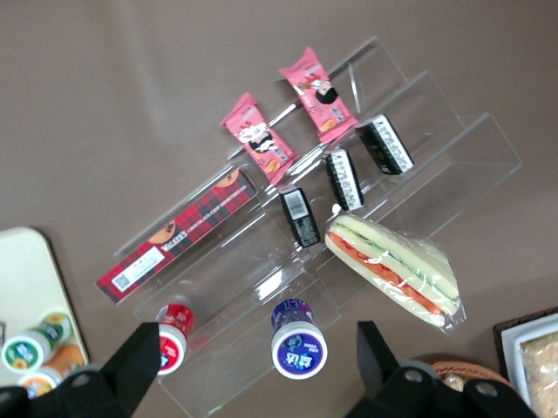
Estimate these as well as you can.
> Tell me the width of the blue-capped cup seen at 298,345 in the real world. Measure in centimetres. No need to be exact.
5 cm
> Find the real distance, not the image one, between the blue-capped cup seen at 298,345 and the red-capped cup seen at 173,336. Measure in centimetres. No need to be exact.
15 cm
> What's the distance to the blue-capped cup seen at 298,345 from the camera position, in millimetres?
328 mm
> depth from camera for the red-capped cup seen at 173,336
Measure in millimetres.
384 mm
